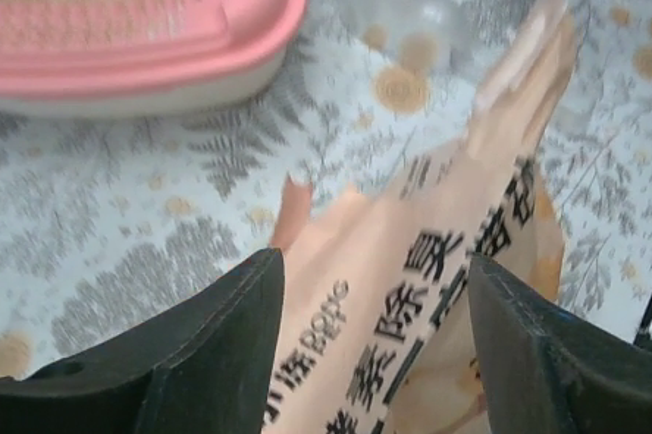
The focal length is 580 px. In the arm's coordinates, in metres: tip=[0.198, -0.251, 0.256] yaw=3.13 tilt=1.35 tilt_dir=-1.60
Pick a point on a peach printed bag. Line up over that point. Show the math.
Peach printed bag: pixel (378, 405)
Spot straight below the gripper: (363, 340)
Gap right in the picture: about 0.005 m
Gap up in the picture: about -0.025 m
Picture right, in the arm's axes = (cos(yaw), sin(yaw)) = (cos(3.13), sin(3.13)) = (-1.000, 0.012)
Picture up, in the arm's axes = (-sin(yaw), cos(yaw)) = (-0.012, -1.000)
Move = gap right * picture right + gap up * picture up = 0.005 * (-1.000, 0.012) + (-0.025) * (-0.012, -1.000) = (-0.005, 0.025) m
Target = tip + move = (0.198, -0.251) + (-0.005, 0.025) = (0.193, -0.226) m
Length of the move = sqrt((-0.005)^2 + 0.025^2) = 0.025 m
Lined up already (within 0.02 m)? 0.025 >= 0.02, so no
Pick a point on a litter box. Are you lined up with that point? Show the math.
Litter box: pixel (194, 46)
Spot straight below the gripper: (363, 340)
Gap right in the picture: about -0.107 m
Gap up in the picture: about 0.199 m
Picture right, in the arm's axes = (cos(yaw), sin(yaw)) = (cos(3.13), sin(3.13)) = (-1.000, 0.012)
Picture up, in the arm's axes = (-sin(yaw), cos(yaw)) = (-0.012, -1.000)
Move = gap right * picture right + gap up * picture up = -0.107 * (-1.000, 0.012) + 0.199 * (-0.012, -1.000) = (0.105, -0.200) m
Target = tip + move = (0.198, -0.251) + (0.105, -0.200) = (0.303, -0.451) m
Length of the move = sqrt(0.105^2 + (-0.200)^2) = 0.226 m
Lined up (within 0.02 m)? 0.226 >= 0.02, so no
